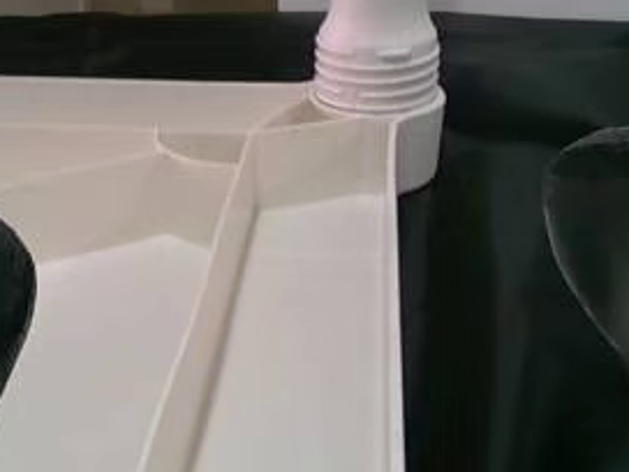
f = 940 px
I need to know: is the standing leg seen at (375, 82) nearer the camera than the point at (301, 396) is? No
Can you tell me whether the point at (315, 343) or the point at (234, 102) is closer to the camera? The point at (315, 343)
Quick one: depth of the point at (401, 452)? 21.4 centimeters
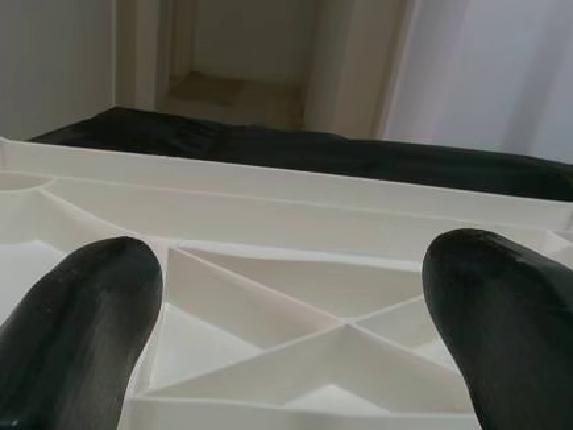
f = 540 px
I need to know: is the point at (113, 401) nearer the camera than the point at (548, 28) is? Yes
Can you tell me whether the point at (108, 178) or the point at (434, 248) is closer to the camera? The point at (434, 248)
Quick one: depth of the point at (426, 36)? 70.9 centimeters
